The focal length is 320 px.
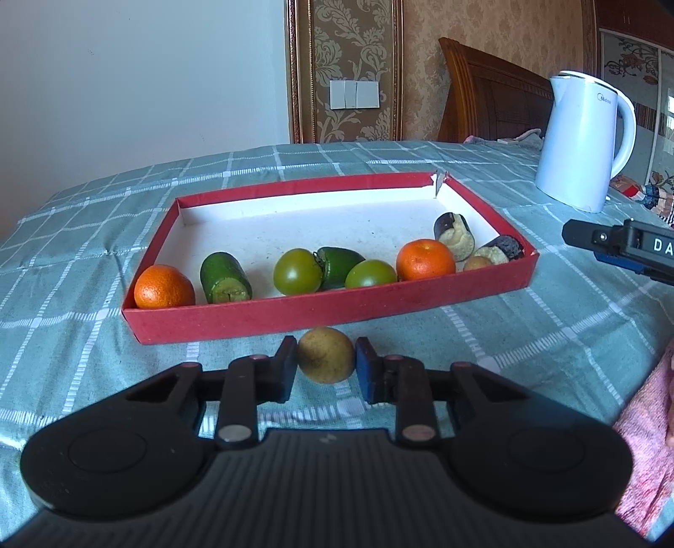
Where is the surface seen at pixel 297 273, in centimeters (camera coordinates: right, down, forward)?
(-2.0, 0.5, 21.0)

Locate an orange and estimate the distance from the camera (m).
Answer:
[164,287], 0.177 m

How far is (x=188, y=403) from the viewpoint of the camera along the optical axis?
0.075 metres

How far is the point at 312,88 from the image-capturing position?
0.771 meters

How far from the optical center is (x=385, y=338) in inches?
7.71

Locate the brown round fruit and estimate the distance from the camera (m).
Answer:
[325,354], 0.138 m

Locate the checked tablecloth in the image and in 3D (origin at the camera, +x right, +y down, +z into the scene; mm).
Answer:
[547,329], at (166, 47, 192)

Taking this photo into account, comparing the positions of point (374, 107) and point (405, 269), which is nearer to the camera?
point (405, 269)

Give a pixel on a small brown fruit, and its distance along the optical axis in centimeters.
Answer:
[477,263], 22.1 centimeters

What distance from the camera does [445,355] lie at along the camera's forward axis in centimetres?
18.1

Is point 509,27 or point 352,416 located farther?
point 509,27

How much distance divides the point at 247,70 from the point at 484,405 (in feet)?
2.929

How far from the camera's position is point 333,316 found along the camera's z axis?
19.7 cm

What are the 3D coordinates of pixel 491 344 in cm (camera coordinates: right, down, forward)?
(11.0, 5.2, 18.6)

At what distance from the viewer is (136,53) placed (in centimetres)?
55.8

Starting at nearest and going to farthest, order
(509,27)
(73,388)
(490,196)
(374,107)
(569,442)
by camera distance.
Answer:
1. (569,442)
2. (73,388)
3. (490,196)
4. (374,107)
5. (509,27)

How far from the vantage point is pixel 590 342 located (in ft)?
0.568

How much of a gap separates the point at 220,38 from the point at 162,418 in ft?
2.920

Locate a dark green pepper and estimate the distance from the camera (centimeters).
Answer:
(339, 265), 22.1 centimeters

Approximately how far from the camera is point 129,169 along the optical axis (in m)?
0.710

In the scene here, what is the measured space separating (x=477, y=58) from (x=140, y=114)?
1.232 metres

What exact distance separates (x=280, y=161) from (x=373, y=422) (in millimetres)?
479
